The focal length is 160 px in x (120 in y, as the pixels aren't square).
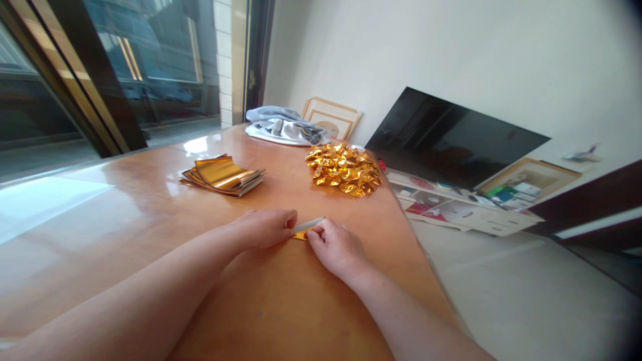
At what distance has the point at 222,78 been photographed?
107.8 centimetres

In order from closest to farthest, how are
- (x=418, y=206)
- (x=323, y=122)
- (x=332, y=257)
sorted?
1. (x=332, y=257)
2. (x=323, y=122)
3. (x=418, y=206)

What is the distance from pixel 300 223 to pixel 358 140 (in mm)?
1303

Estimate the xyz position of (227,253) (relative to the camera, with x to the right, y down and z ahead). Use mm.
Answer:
(-113, 108, 191)

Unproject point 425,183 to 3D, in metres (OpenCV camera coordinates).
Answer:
(1.021, -0.029, 1.587)

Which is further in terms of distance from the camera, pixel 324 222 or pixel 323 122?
pixel 323 122

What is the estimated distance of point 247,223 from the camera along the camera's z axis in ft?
0.720

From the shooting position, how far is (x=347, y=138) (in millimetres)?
1500

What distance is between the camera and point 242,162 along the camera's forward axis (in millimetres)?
1465

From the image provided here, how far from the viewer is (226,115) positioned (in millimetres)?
1287

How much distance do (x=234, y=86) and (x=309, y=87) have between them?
570 millimetres

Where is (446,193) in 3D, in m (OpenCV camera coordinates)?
(1.181, 0.100, 1.530)

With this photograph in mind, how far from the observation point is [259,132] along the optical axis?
29.78 inches

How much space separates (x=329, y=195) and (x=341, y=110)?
1.265 m

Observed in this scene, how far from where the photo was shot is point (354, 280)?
0.230 metres

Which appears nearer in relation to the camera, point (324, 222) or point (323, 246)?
point (323, 246)

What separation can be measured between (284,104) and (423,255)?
164.8 centimetres

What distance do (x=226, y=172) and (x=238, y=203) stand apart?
0.413ft

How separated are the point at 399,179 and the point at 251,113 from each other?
135.6cm

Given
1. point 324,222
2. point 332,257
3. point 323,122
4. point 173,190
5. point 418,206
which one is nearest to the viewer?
point 332,257

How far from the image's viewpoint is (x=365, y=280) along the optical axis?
227mm

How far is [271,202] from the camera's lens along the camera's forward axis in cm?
38.7
